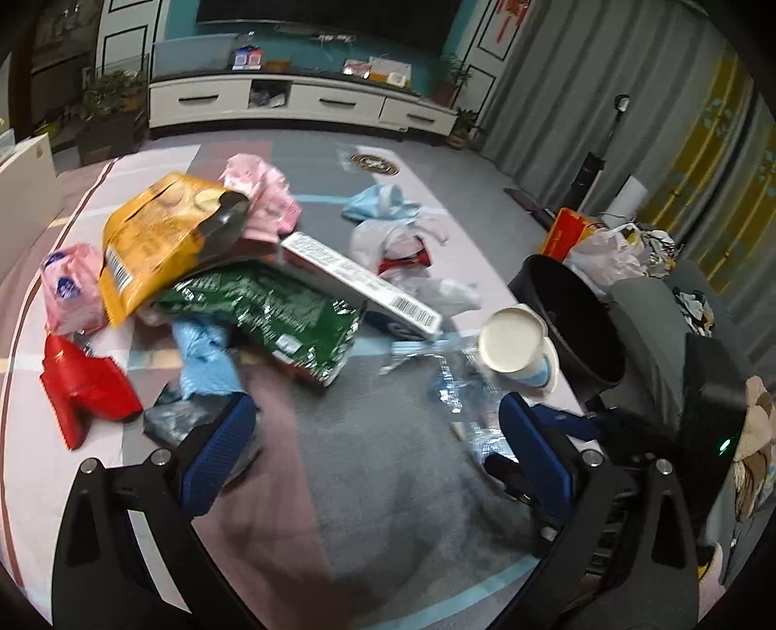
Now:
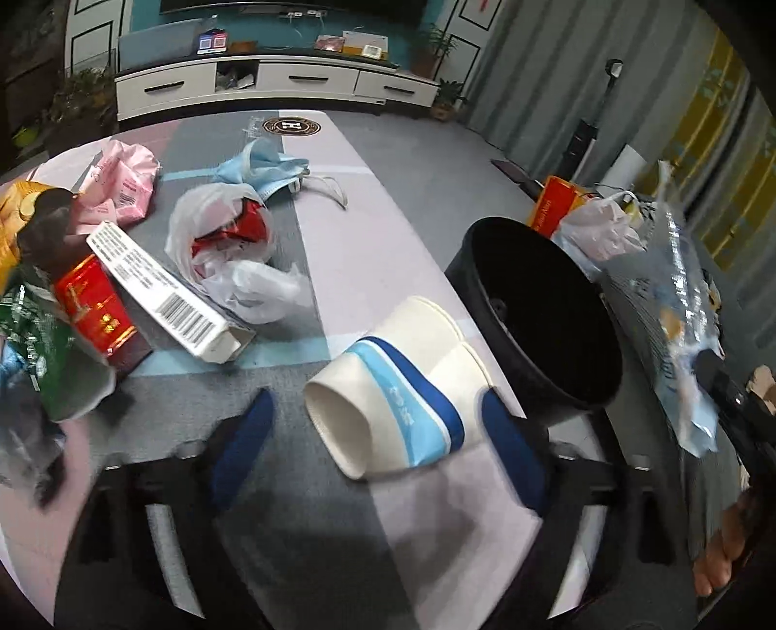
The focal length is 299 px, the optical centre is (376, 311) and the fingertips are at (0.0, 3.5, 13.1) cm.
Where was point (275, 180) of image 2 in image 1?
[400, 218]
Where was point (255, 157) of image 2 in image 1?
[391, 199]
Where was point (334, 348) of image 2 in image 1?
[469, 337]
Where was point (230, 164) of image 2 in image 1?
[362, 199]
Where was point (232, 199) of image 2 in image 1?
[412, 236]
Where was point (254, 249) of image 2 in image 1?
[424, 271]
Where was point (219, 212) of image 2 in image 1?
[408, 245]
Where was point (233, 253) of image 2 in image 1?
[415, 273]
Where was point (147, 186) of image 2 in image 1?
[296, 206]
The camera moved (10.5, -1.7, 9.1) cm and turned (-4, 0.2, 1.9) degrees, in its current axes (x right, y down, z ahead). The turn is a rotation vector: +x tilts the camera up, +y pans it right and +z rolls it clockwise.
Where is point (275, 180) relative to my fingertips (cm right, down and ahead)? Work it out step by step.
Same point in image 1: (400, 218)
Lens distortion: too large to triangulate
Depth ≈ 22.0 cm
Right of the camera ≈ -8.4 cm
Down from the camera ≈ -10.9 cm
Offset = (right, down, depth) - fingertips = (-8.4, -10.9, 22.0) - (0.0, 3.5, 13.1) = (-8.4, -14.4, 8.9) cm
Between the fingers? no
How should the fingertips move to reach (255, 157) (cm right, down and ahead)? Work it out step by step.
Same point in image 1: (391, 199)
Lens distortion: too large to triangulate
Depth ≈ 20.6 cm
Right of the camera ≈ -9.9 cm
Down from the camera ≈ -12.6 cm
Offset = (right, down, depth) - fingertips = (-9.9, -12.6, 20.6) - (0.0, 3.5, 13.1) = (-9.9, -16.1, 7.5) cm
Between the fingers? no
